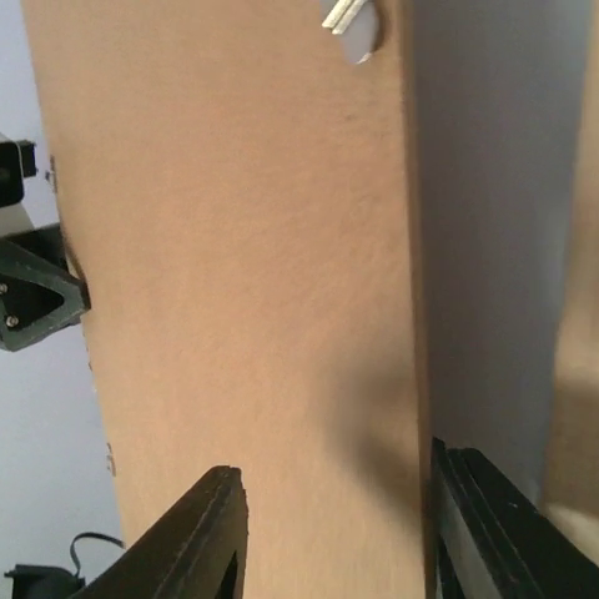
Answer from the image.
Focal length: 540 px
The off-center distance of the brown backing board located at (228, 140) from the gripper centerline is 0.03 m left.
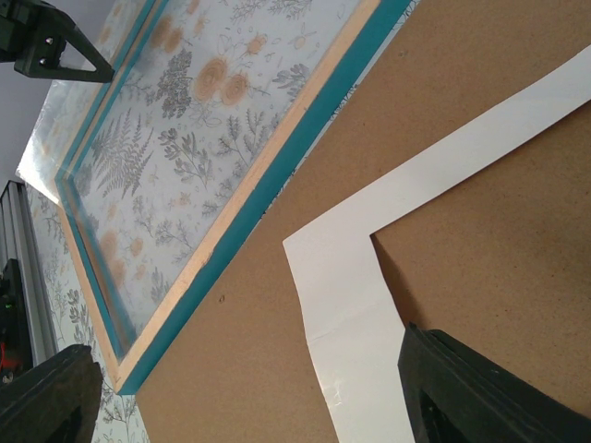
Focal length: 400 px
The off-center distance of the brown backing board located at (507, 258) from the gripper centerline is 0.10 m right.
